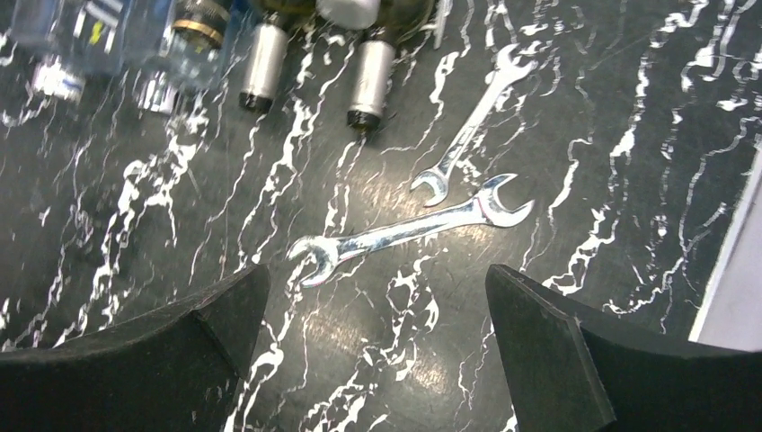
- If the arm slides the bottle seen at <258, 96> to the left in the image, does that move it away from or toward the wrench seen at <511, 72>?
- away from
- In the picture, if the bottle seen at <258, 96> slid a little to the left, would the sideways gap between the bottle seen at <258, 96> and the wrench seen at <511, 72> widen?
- yes
